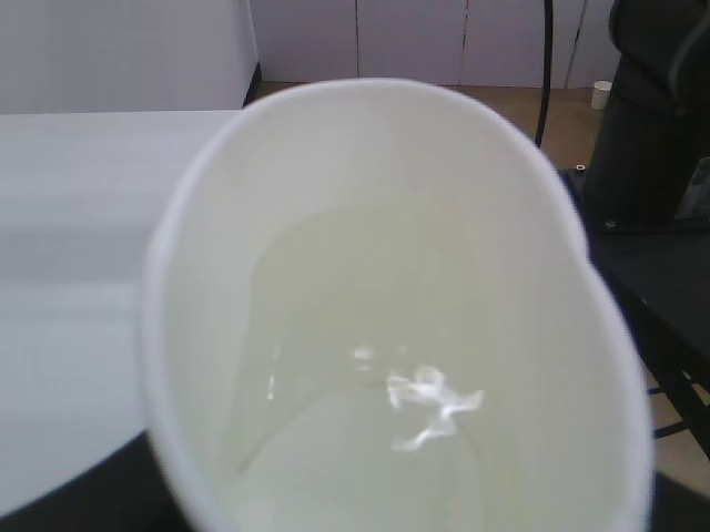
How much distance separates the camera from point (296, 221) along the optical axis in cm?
13.0

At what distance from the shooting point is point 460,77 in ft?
7.628

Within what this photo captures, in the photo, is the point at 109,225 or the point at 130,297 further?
the point at 109,225

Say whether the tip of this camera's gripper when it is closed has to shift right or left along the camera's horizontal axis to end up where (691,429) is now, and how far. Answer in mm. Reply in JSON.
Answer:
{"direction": "right", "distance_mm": 189}

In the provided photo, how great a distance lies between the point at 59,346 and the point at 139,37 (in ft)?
3.199

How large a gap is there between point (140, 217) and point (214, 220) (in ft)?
1.209

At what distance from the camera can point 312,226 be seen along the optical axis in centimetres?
13.2

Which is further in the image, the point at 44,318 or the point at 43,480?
the point at 44,318

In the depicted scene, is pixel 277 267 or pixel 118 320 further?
pixel 118 320

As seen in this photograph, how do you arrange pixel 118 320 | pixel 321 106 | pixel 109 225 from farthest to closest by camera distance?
pixel 109 225
pixel 118 320
pixel 321 106

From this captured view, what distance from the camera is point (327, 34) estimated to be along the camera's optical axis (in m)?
2.227

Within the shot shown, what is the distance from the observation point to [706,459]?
0.307 metres

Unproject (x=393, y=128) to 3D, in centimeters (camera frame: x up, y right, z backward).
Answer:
(2.6, 0.8, -11.9)

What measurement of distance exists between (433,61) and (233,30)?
0.843 metres

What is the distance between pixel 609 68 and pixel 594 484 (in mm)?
2763

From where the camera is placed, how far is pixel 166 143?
530 millimetres

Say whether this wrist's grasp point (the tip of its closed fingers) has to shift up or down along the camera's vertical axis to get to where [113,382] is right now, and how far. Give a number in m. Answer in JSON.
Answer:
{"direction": "down", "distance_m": 0.046}

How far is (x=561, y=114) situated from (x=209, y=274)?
2493mm

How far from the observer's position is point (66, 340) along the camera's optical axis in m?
0.356

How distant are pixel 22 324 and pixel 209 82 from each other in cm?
138.5

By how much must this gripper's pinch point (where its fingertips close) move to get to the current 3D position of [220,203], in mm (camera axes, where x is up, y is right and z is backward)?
(44, -30, 11)

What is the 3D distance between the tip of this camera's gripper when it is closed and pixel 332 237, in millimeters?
42

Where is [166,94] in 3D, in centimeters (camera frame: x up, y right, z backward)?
(36.1, -44.3, -129.5)

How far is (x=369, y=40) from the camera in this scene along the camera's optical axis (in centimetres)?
222.8

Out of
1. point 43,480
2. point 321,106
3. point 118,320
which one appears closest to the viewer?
point 321,106

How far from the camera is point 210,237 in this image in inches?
4.26

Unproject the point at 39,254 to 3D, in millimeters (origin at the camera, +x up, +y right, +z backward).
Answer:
(-5, -240, -420)
